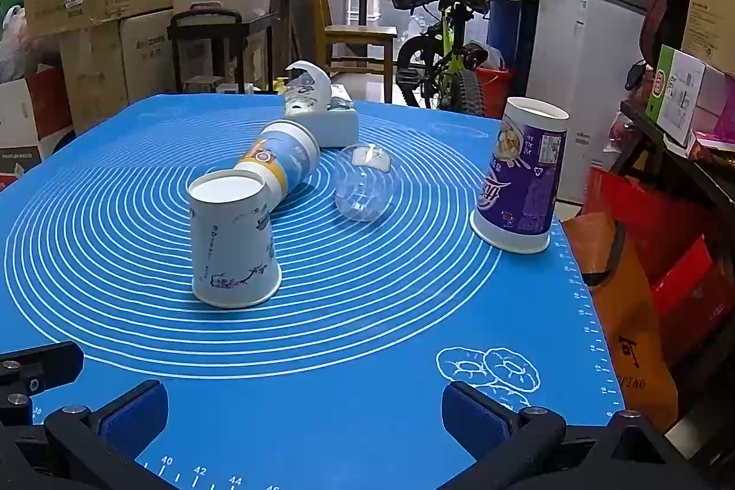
> After the wrist spins the camera half a turn around its viewing axis, where would the white paper cup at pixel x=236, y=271 be relative to the bicycle: left or right?
right
> To wedge a folded napkin into the gap between the bicycle and the white paper cup, which side of the white paper cup should it go against, from the camera's view: left or right?
right
> Suppose you tipped the photo onto its side so its top edge faced right. Which of the bicycle or the white paper cup would sit nearer the right edge?
the bicycle
> If the two objects were actually the same size, which would look bigger in the image, the bicycle or the white paper cup?
the white paper cup
